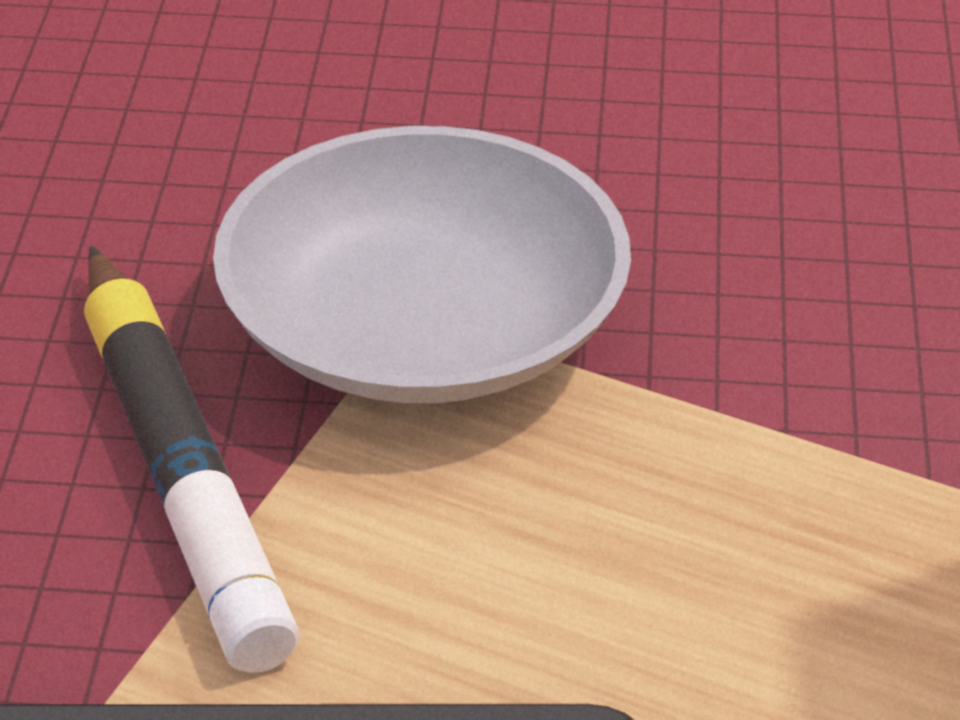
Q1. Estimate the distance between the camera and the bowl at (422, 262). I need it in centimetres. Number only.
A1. 49.1

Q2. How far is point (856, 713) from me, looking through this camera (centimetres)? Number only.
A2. 40.6

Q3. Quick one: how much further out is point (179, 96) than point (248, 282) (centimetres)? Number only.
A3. 7.1

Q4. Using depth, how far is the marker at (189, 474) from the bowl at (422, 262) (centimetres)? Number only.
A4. 8.4

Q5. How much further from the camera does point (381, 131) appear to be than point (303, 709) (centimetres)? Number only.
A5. 10.5

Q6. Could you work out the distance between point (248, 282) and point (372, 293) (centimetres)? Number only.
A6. 2.7

